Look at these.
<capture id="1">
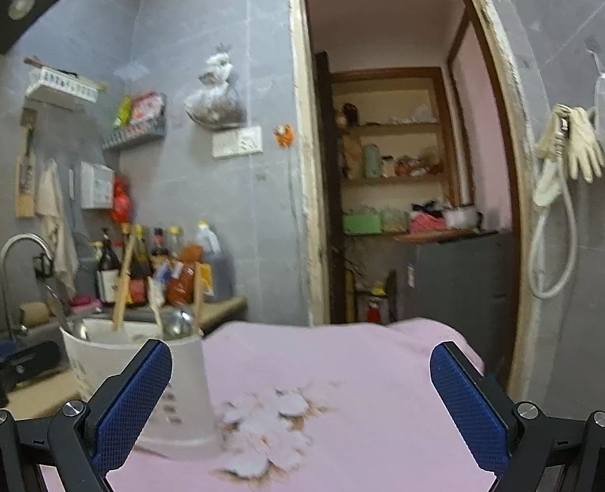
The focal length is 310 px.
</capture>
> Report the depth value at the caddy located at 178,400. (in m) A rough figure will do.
Approximately 0.24 m.
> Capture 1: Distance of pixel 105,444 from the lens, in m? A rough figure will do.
It's roughly 0.06 m from the lens.
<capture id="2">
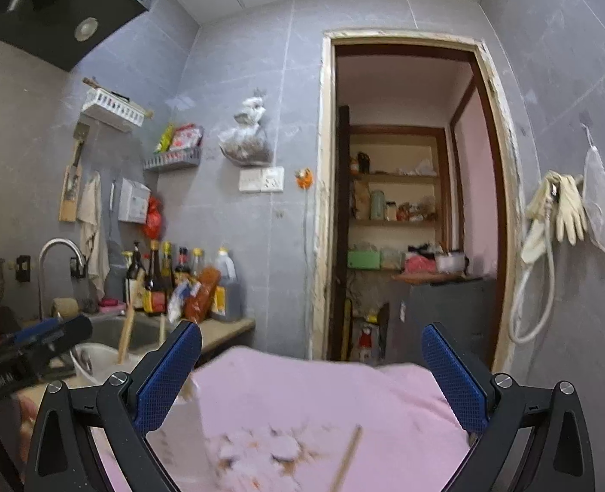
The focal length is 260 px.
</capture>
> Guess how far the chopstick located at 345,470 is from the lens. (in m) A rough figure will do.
Somewhere near 0.22 m.
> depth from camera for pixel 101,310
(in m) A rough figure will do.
Close to 0.72 m.
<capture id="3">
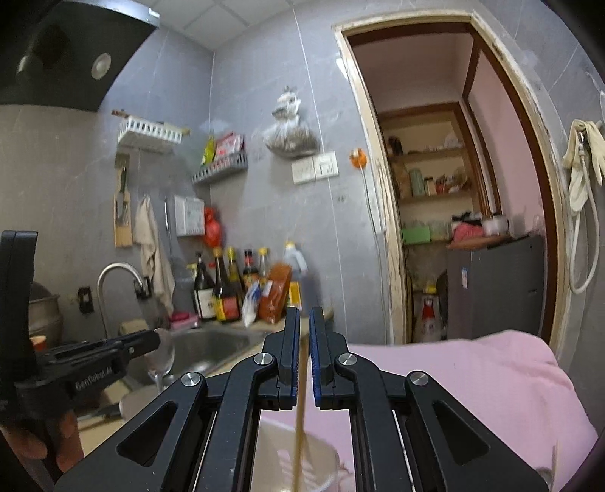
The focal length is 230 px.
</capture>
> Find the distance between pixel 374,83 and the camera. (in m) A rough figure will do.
Close to 1.59 m.
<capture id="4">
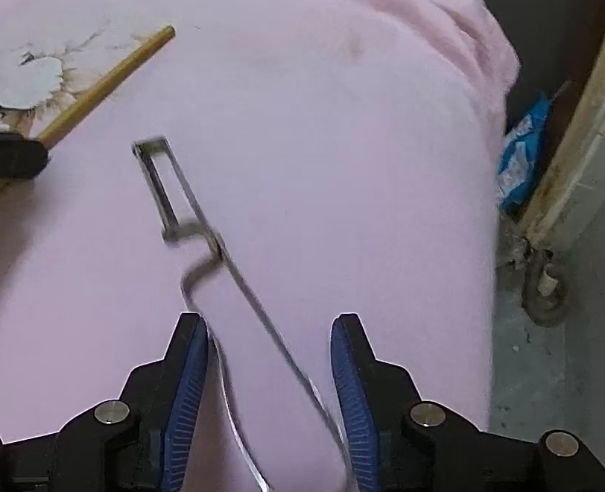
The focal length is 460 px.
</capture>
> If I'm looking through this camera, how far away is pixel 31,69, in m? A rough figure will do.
It's about 0.23 m away.
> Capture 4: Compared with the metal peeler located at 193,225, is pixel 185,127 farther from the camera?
yep
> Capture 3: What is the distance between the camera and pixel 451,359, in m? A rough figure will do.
The depth is 0.31 m.
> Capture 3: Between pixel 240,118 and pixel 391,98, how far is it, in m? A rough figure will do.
1.55 m
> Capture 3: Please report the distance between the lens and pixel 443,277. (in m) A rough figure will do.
That's 1.42 m.
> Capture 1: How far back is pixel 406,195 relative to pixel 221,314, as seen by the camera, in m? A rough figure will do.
Roughly 1.32 m.
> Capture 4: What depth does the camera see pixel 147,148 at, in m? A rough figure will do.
That's 0.19 m.
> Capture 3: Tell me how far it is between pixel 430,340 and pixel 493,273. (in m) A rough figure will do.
Roughly 0.82 m in a straight line.
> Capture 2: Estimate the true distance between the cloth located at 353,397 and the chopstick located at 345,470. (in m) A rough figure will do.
About 0.18 m, straight-line.
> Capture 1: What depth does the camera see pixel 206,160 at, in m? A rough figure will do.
I'd say 1.00 m.
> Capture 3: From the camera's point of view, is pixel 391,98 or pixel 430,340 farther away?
Pixel 391,98 is further.
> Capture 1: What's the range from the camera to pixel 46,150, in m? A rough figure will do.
The depth is 0.72 m.
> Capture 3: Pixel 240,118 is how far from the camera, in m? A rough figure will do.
Somewhere near 0.93 m.
